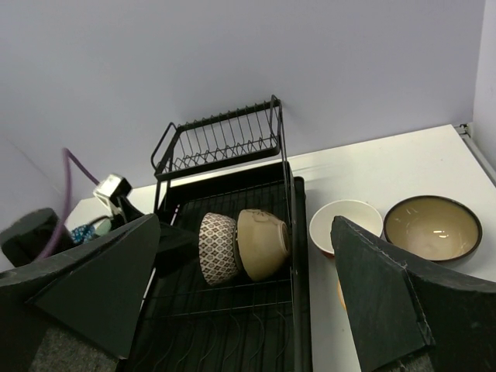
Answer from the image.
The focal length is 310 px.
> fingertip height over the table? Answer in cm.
34.6 centimeters
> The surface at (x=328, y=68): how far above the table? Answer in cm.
19.6 centimeters
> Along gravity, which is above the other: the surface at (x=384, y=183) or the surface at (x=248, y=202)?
The surface at (x=248, y=202)
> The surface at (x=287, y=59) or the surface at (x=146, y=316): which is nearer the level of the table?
The surface at (x=146, y=316)
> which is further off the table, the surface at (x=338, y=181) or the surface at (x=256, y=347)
The surface at (x=256, y=347)
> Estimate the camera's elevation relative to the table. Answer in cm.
44.8 centimeters
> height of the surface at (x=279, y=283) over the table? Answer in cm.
2.3 centimeters
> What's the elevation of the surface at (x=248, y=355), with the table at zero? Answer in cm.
2.0 centimeters
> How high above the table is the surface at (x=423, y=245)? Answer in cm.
2.3 centimeters
